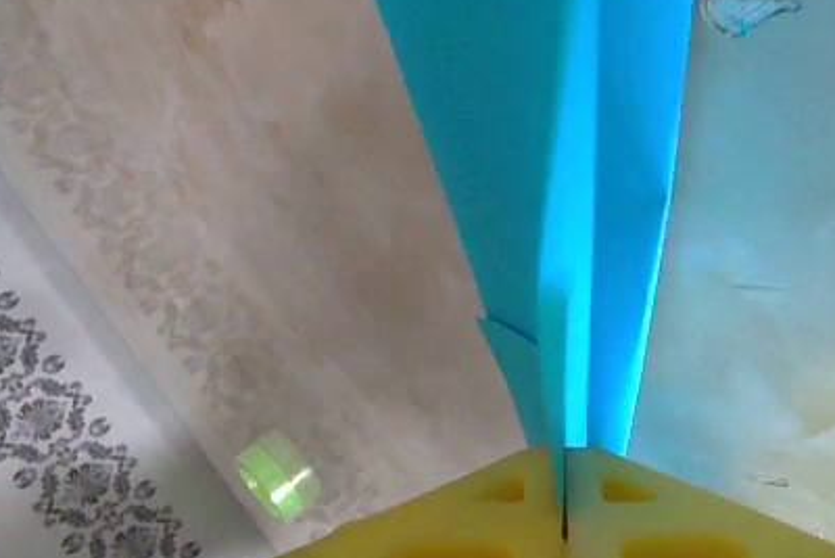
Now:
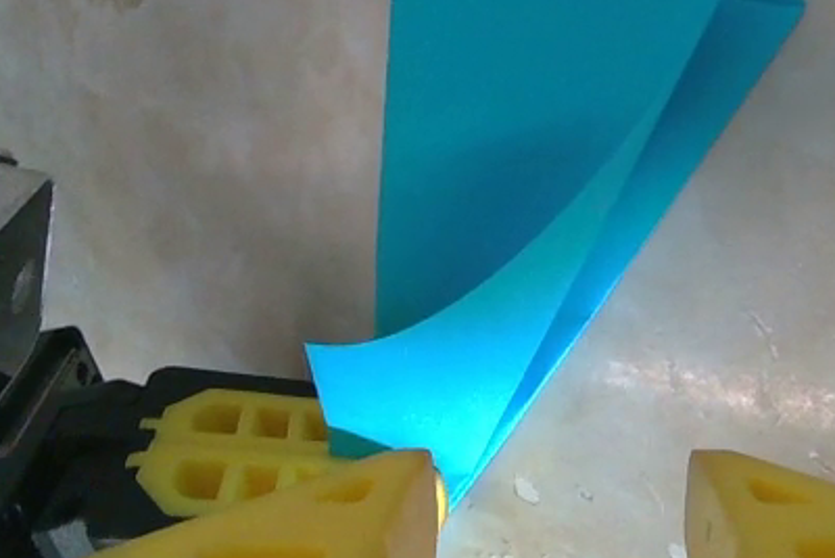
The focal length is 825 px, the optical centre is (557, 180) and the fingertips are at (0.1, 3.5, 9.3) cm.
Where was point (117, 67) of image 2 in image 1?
[273, 73]
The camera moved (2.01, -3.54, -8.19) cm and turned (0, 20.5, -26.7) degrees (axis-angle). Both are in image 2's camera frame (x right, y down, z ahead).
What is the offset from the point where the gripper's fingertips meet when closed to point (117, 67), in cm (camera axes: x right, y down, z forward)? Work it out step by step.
In image 1: (273, 73)
Lens distortion: small
Corrected for the turn = (273, 73) rotated by (0, -20.5, 26.7) degrees = (-5, -165)
Disparity in y = -165 − 67 = -232 px
Pixels from centre = -165 − 180 = -345 px
Depth = (focal length × move down − pixels from centre × move ahead) / disparity = (825 × (-3.54) − (-345) × (-8.19)) / (-232) = (-2920.5 − 2825.55) / (-232) = -5746.05 / (-232) = 24.8 cm
Right of the camera ≈ -13.4 cm
Down from the camera ≈ -3.4 cm
Offset = (right, down, depth) − fingertips = (-13.4, -3.4, 24.8) − (0.1, 3.5, 9.3) = (-13.5, -6.9, 15.5) cm
Between the fingers? no
